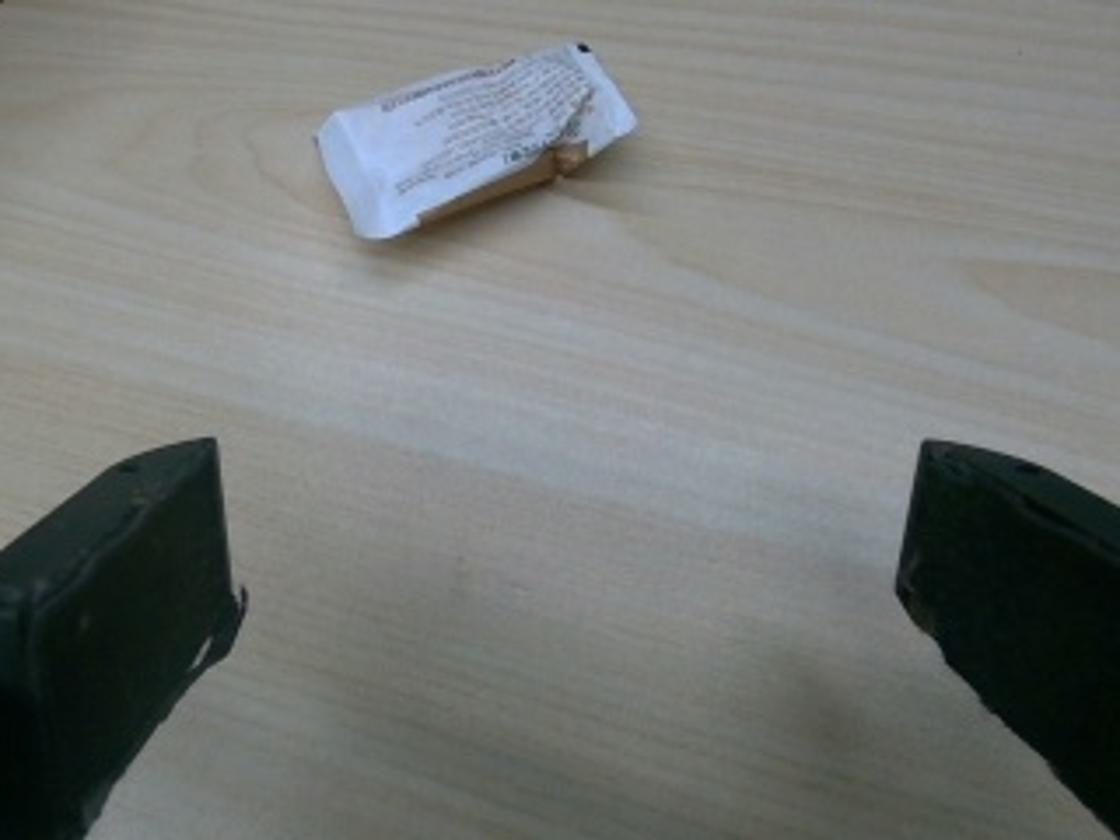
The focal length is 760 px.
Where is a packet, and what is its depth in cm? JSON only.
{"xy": [488, 131], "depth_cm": 16.0}
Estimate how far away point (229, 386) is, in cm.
14.5
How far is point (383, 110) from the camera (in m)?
0.164
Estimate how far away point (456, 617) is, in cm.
12.1
